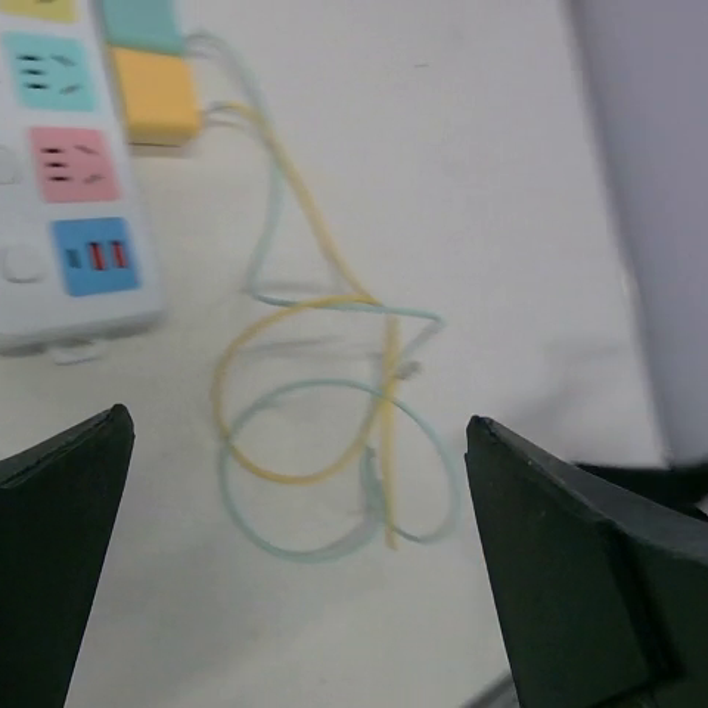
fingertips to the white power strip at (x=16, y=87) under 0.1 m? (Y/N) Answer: N
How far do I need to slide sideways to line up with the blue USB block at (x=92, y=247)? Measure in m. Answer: left by 0.098
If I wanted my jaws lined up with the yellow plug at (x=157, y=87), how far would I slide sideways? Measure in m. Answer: left by 0.079
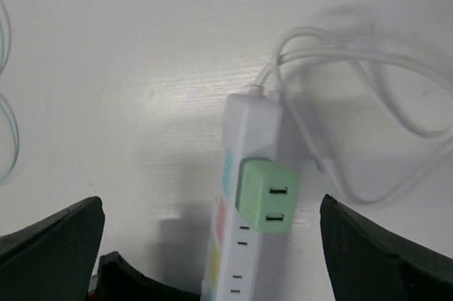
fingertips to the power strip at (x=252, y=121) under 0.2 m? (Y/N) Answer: Y
